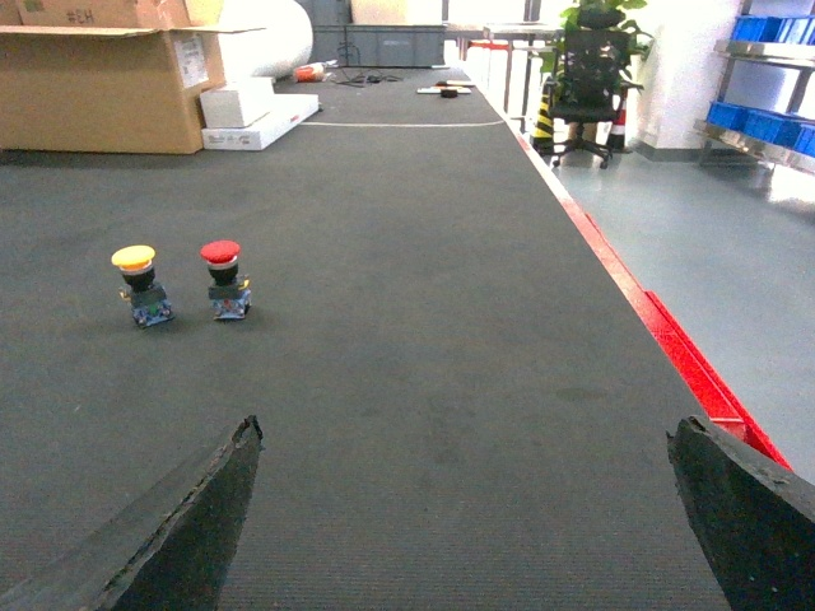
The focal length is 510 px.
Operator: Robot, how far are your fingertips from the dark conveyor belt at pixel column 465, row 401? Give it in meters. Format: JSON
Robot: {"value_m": 0.344}
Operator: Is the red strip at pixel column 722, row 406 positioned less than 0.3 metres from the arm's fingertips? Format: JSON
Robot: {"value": false}
